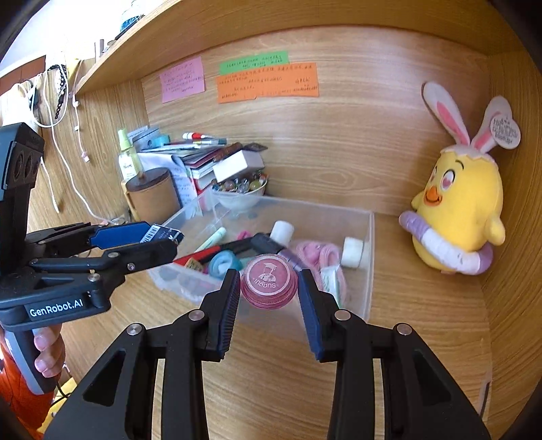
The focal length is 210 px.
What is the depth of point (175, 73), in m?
0.364
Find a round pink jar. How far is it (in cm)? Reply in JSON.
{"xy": [269, 283], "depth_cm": 11.8}
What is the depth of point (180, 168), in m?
0.352
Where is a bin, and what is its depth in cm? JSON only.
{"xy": [369, 264], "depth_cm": 17.5}
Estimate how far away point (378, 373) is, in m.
0.140
